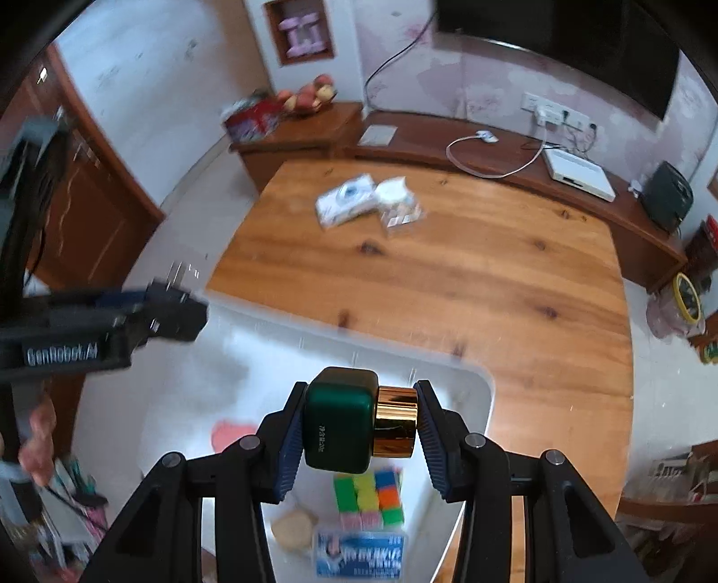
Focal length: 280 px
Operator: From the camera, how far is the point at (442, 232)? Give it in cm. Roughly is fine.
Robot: 36 cm
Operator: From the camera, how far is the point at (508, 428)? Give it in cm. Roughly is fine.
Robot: 25 cm
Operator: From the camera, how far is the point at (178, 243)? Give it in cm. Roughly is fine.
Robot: 138 cm
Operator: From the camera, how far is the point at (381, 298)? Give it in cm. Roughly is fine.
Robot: 33 cm
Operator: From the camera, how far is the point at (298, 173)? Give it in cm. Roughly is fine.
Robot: 46 cm
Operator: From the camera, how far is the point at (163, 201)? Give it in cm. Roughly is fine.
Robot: 150 cm
